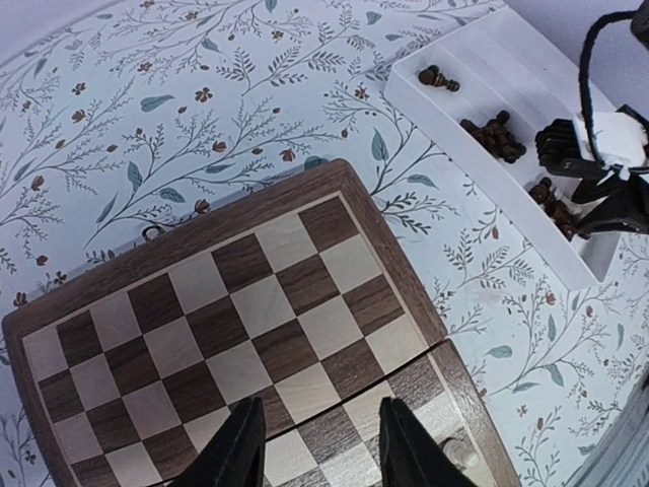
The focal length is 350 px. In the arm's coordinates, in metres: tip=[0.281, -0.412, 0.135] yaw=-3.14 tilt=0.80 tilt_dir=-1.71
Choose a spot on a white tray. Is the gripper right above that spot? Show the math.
White tray: at (508, 68)
Going straight down, the gripper lands at: (298, 386)
Error right in the image ≈ 0.226 m
Error up in the image ≈ 0.310 m
Image right, in the arm's axes = (cos(yaw), sin(yaw)) = (cos(-3.14), sin(-3.14)) = (-1.000, -0.002)
Image up, in the arm's axes = (-sin(yaw), cos(yaw)) = (0.002, -1.000)
Move = error right * image right + error up * image up = 0.226 * (-1.000, -0.002) + 0.310 * (0.002, -1.000) = (-0.225, -0.310) m
Target = tip + move = (0.281, -0.412) + (-0.225, -0.310) = (0.056, -0.722) m
Length of the move = sqrt((-0.225)^2 + (-0.310)^2) = 0.383 m
Lined up (within 0.02 m)? 0.383 >= 0.02, so no
